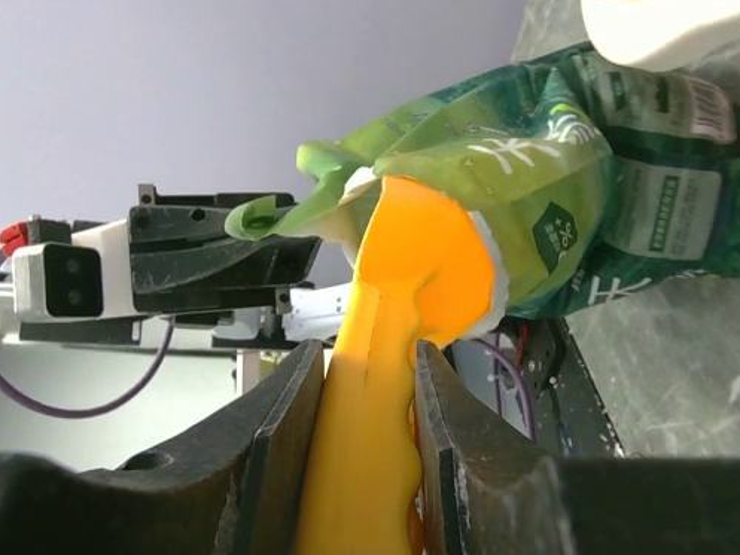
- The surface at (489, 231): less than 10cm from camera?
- Nope.
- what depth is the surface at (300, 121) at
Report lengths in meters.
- The depth is 0.767m.
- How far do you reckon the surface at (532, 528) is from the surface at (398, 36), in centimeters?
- That's roughly 73.5cm.
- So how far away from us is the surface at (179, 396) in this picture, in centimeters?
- 316.0cm from the camera.
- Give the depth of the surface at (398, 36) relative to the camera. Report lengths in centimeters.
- Roughly 70.3cm.
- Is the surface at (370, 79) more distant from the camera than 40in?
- Nope.
